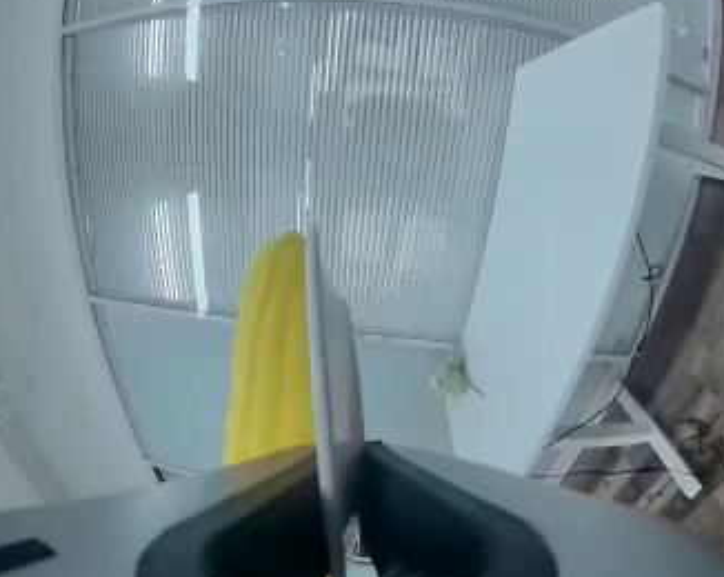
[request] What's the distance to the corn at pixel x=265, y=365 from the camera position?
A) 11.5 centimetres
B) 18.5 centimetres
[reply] A
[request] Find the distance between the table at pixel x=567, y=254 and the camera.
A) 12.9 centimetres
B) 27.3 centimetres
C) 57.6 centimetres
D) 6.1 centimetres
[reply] C
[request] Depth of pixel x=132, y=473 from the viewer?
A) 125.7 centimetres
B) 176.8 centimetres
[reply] B
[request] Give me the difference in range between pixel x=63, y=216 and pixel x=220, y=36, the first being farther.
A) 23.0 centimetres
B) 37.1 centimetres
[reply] A
